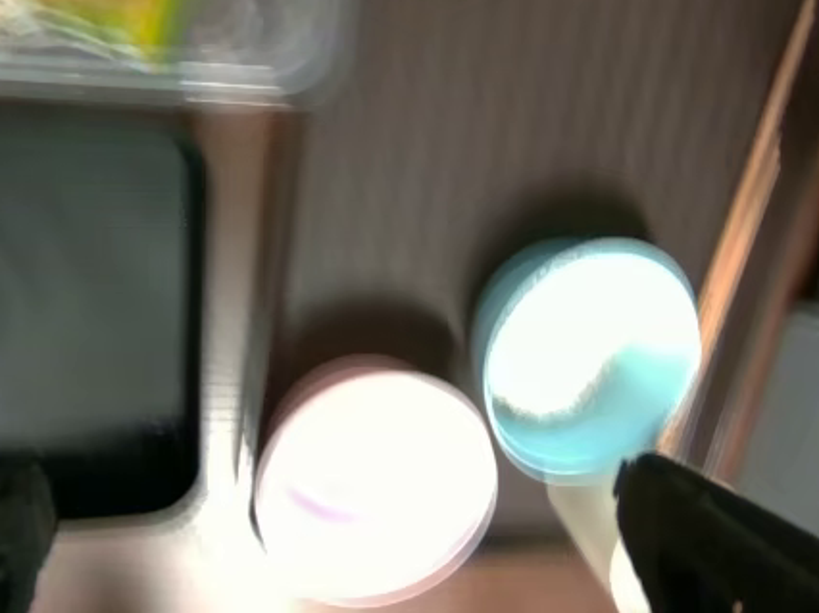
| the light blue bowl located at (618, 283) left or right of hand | right |
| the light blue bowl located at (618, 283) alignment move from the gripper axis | right by 0.155 m, then down by 0.082 m |
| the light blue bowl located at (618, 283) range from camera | 0.335 m |
